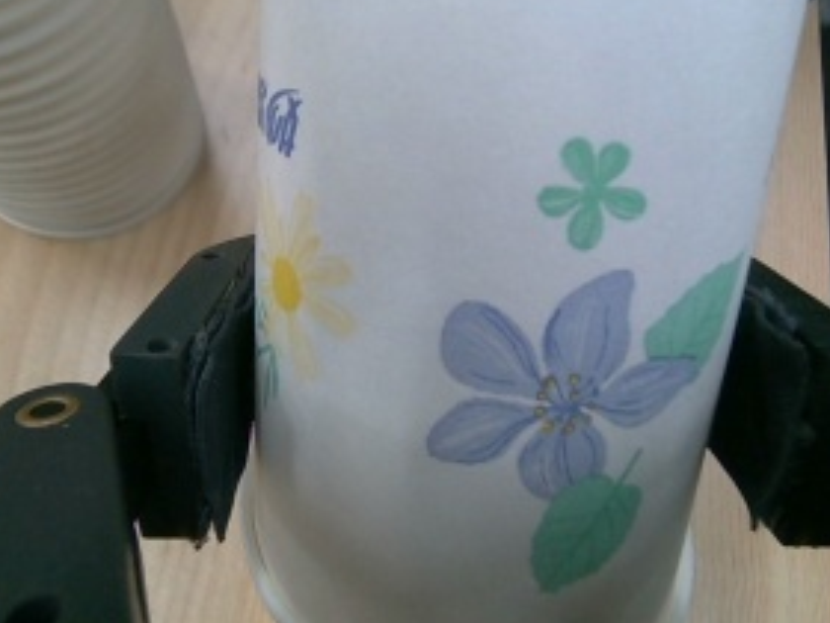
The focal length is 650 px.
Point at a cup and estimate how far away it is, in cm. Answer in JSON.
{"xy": [523, 69], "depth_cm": 5.4}
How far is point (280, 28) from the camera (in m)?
0.06
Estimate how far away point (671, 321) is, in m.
0.07
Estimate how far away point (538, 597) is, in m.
0.07
